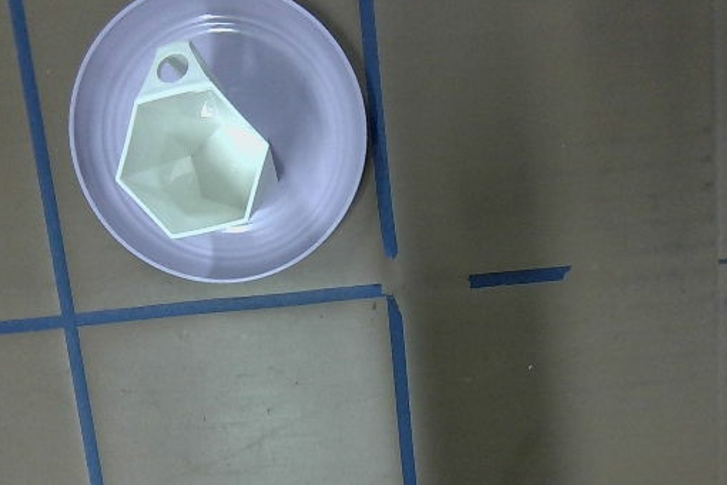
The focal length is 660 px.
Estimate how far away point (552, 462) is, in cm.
50.5
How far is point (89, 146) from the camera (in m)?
0.45
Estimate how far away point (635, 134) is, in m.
0.47
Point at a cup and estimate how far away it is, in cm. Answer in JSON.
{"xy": [193, 167], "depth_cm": 46.2}
